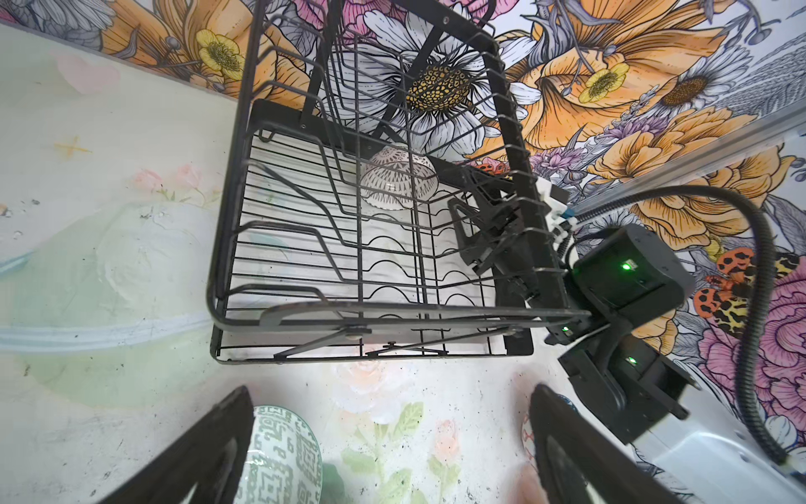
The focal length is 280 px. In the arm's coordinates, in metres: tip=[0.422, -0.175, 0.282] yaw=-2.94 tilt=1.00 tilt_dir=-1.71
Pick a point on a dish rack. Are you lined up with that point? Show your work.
Dish rack: pixel (306, 275)
Spot straight below the gripper: (274, 395)
Offset right in the picture ≈ 0.014 m
Offset up in the picture ≈ 0.126 m
Picture right, in the arm's axes = (cos(yaw), sin(yaw)) = (cos(-2.94), sin(-2.94)) = (-0.980, -0.200)
Picture up, in the arm's axes = (-sin(yaw), cos(yaw)) = (0.200, -0.980)
Move = offset right × picture right + offset up × picture up = 0.014 × (-0.980, -0.200) + 0.126 × (0.200, -0.980) = (0.011, -0.126) m
New position = tip + move = (0.422, -0.175) + (0.011, -0.126) = (0.433, -0.301) m
Distance to move = √(0.011² + (-0.126)²) = 0.126 m
Lined up (within 0.02 m)? 0.126 ≥ 0.02, so no
